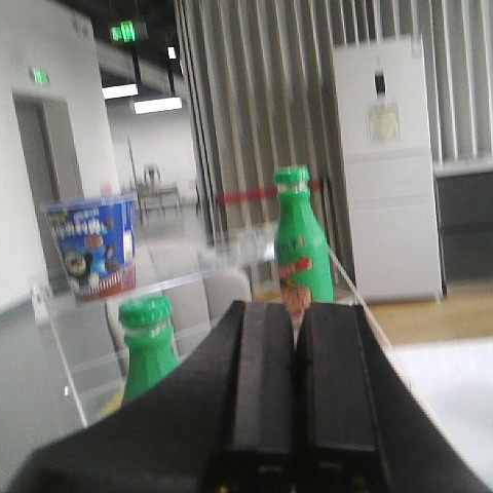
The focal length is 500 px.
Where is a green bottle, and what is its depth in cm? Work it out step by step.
Pixel: (300, 241)
Edges: (274, 245), (324, 237)
Apparent size = sqrt((324 - 274)**2 + (245 - 237)**2) = 51 px
True size ~ 5.9 cm
Depth = focal length * true size / apparent size = 500 * 5.9 / 51 = 57.8 cm
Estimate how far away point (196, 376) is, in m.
0.082
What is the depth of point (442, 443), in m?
0.072
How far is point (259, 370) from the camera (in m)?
0.089
